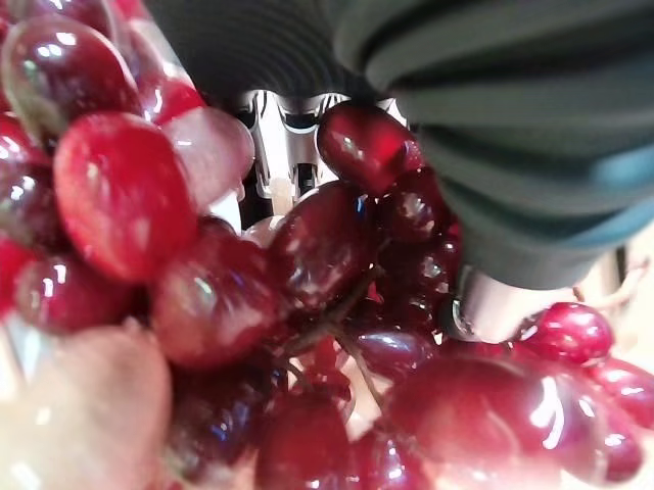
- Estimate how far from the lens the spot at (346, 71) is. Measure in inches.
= 3.2
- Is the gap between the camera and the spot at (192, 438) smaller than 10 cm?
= yes
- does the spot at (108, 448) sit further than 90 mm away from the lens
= no
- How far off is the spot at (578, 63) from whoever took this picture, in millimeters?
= 39
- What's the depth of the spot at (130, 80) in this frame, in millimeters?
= 70
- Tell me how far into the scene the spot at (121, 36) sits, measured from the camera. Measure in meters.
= 0.083
